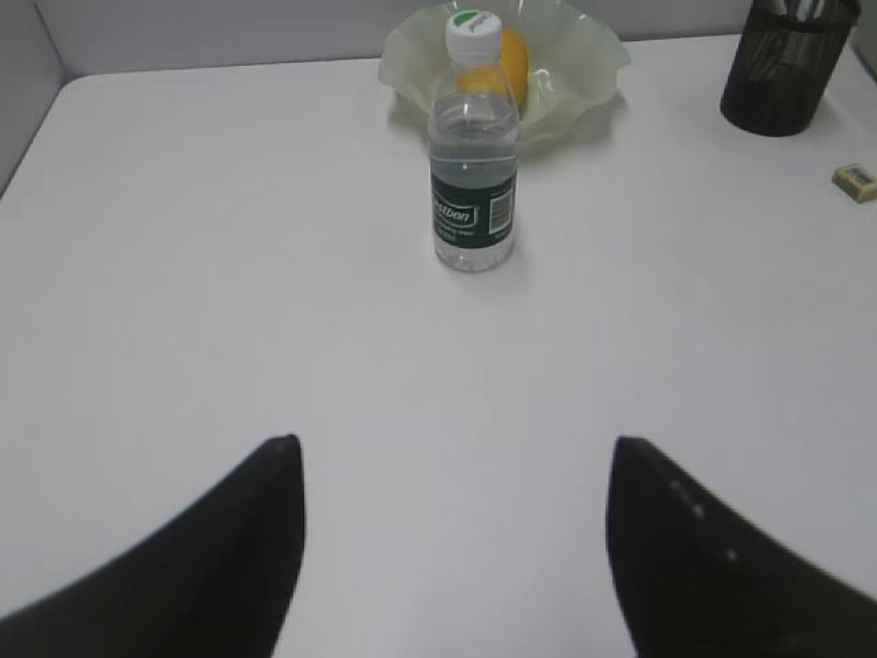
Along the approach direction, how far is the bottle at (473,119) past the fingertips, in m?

0.318 metres

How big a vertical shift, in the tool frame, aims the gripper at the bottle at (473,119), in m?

0.034 metres up

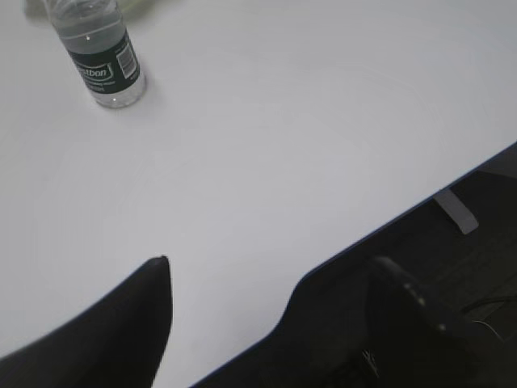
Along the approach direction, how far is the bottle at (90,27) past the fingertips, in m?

0.267 metres

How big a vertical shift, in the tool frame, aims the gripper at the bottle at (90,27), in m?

0.074 metres up

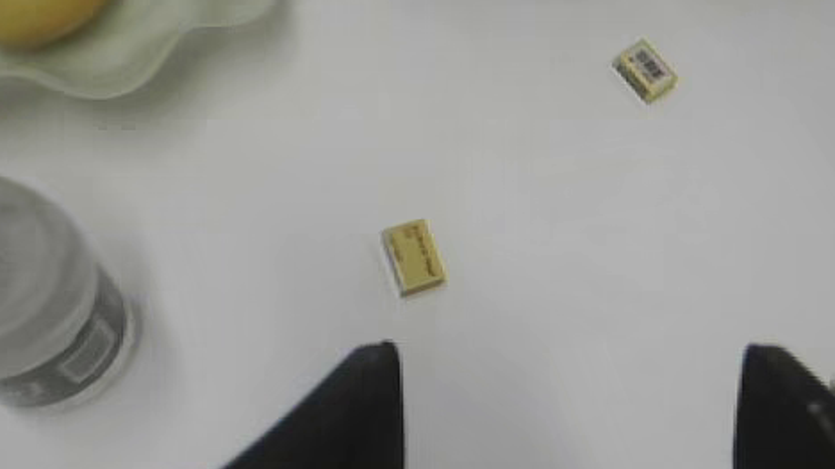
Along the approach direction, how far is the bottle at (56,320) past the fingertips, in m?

0.151 metres

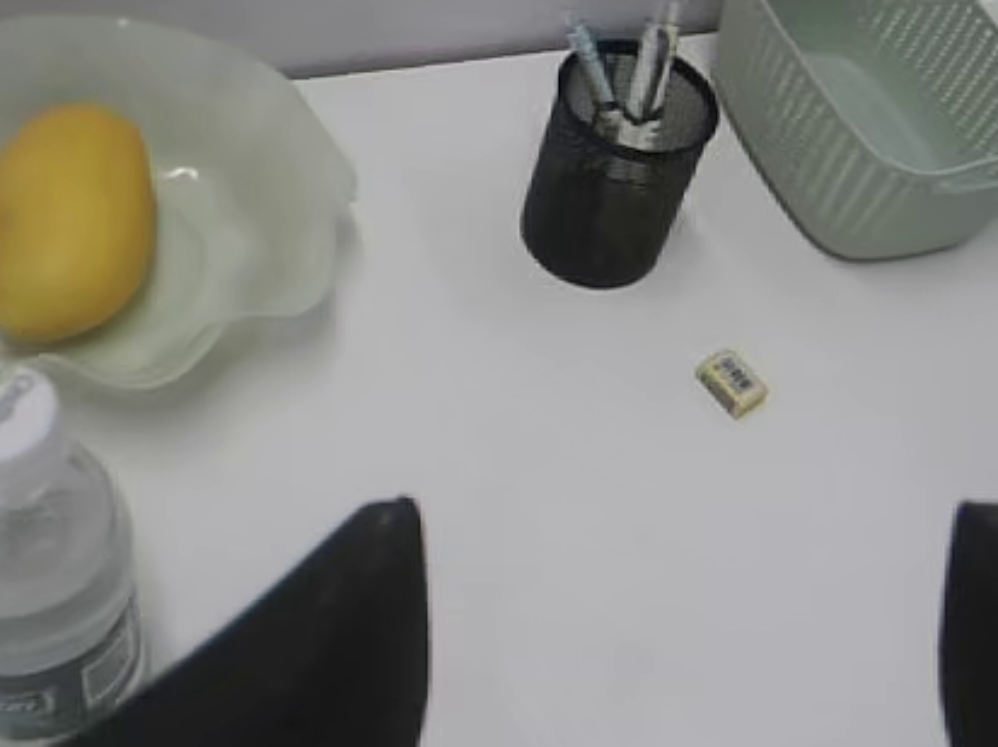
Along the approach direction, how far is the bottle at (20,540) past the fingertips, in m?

0.184 metres

